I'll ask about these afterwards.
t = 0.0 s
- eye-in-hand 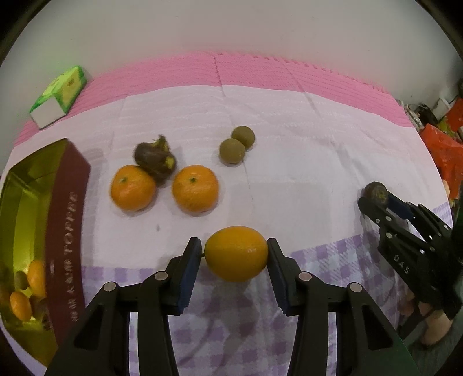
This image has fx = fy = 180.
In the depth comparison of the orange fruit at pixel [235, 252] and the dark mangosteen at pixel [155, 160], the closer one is the orange fruit.
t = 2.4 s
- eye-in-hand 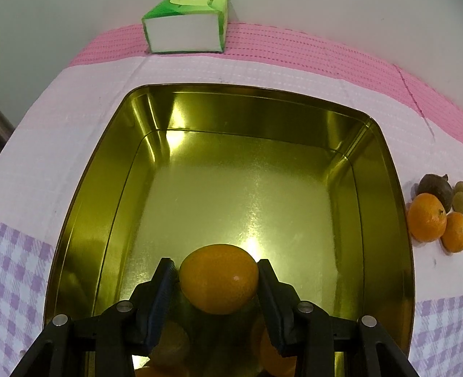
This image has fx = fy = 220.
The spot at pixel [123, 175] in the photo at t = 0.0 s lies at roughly 12 centimetres from the camera.
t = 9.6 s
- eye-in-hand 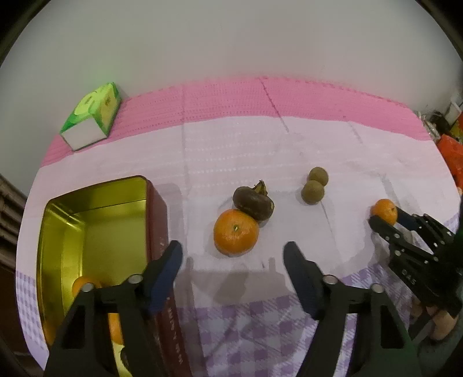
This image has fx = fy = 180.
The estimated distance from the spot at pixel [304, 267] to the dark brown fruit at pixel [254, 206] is 8 centimetres.
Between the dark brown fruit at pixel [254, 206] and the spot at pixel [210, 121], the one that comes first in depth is the dark brown fruit at pixel [254, 206].
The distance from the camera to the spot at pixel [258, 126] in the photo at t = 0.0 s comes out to 20 centimetres.
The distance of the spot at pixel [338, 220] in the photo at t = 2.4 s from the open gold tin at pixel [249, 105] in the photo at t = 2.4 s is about 10 centimetres.
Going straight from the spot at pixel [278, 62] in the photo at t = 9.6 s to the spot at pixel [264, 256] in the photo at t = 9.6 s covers 37 centimetres.
